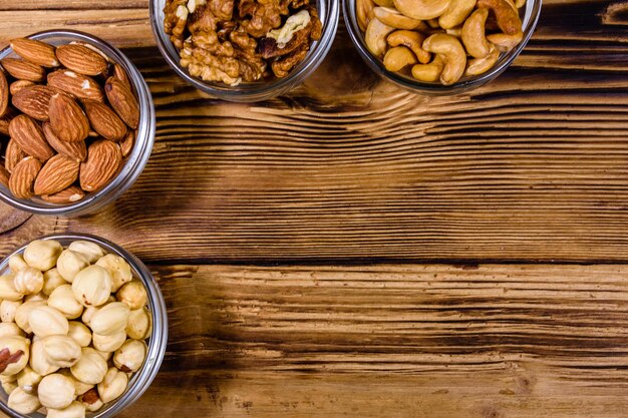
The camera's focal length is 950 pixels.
Question: In the real world, how wide is the hazelnut at (92, 286)? In mm, please. No need to be exact. Number only.
Answer: 14

Question: wondering how long the almond at (76, 84) is
In mm, please. No need to be exact. Number only.
Answer: 23

Question: How far is the cashew nut at (448, 56) to the hazelnut at (92, 286)? In mm, please. No need to be exact. Number only.
Answer: 159

